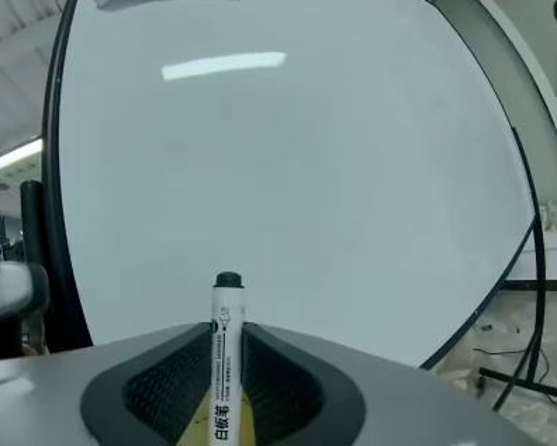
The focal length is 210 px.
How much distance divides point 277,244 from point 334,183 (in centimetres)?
8.1

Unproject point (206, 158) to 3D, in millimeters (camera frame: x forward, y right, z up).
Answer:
(164, -58, 54)

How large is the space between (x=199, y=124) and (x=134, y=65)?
0.327ft

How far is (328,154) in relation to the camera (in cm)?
20.6

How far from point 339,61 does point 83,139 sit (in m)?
0.301

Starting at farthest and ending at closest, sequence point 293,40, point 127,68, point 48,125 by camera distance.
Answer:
1. point 293,40
2. point 127,68
3. point 48,125

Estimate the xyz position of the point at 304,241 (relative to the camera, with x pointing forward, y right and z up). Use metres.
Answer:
(0.185, 0.023, -0.016)

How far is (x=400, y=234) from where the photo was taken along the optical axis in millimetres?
227

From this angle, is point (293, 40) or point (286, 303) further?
point (293, 40)

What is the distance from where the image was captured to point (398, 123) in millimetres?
256

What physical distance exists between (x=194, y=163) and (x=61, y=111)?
0.147 meters

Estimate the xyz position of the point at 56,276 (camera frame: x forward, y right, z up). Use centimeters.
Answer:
(10.8, -17.1, -4.3)

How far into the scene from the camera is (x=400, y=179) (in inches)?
9.41

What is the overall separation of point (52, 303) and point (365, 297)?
27.9 cm

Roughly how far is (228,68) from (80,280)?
0.237m

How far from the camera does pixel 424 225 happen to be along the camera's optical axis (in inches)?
9.65

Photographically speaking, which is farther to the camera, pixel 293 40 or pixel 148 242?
pixel 293 40

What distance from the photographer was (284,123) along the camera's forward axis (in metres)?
0.194

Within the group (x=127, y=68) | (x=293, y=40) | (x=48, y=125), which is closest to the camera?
(x=48, y=125)

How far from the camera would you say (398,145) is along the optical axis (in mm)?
248

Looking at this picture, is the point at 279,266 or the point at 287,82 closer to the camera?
the point at 279,266

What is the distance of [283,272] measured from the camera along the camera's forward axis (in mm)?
175

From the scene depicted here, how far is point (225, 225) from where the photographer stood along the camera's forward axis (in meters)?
0.163
